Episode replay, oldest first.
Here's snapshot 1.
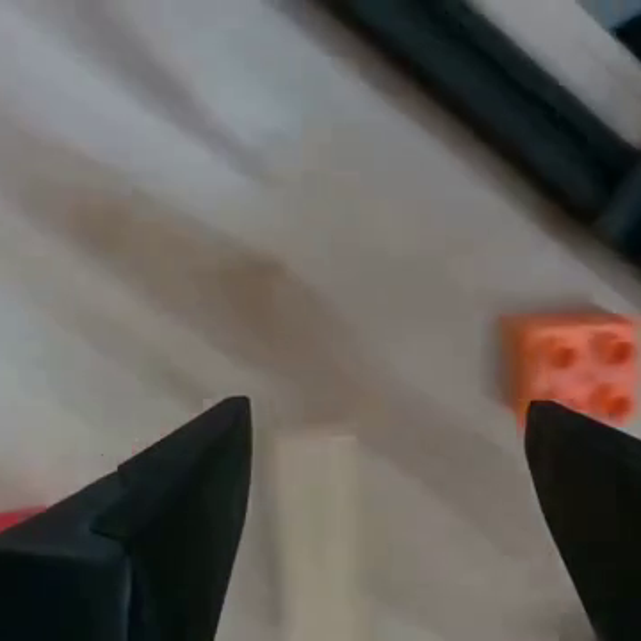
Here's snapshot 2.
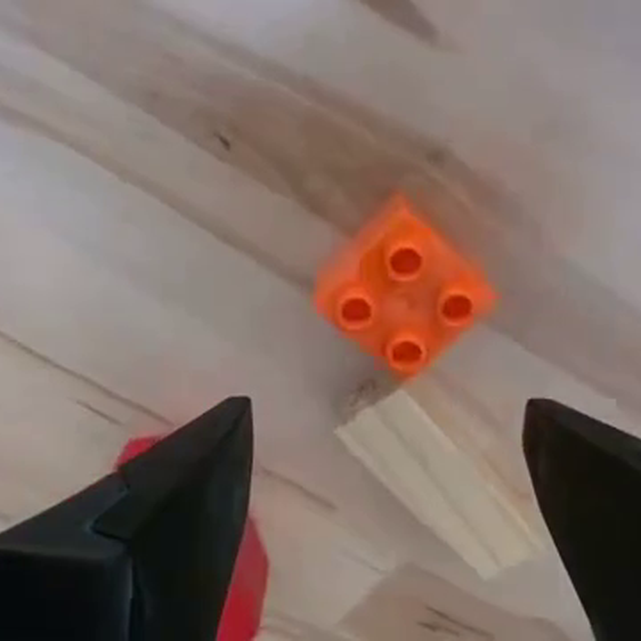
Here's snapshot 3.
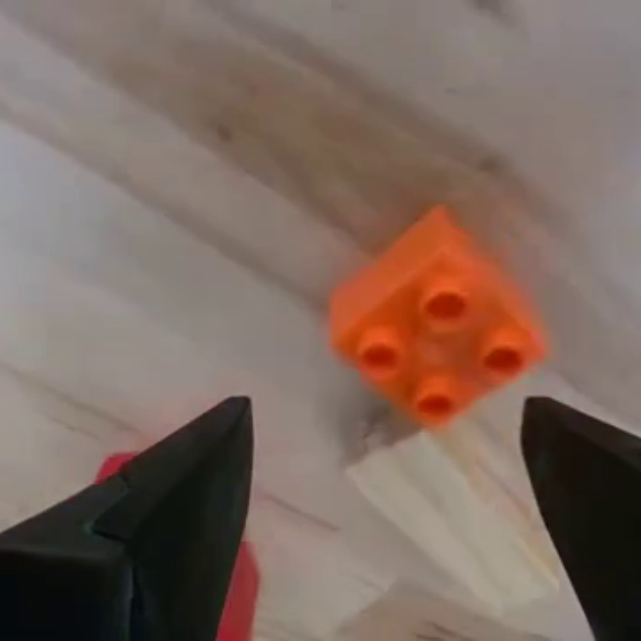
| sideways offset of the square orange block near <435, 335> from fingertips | 0.6 centimeters right. |
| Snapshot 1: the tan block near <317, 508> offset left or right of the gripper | 1.9 centimeters left. |
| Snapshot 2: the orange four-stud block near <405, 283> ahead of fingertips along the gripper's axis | 3.2 centimeters. |
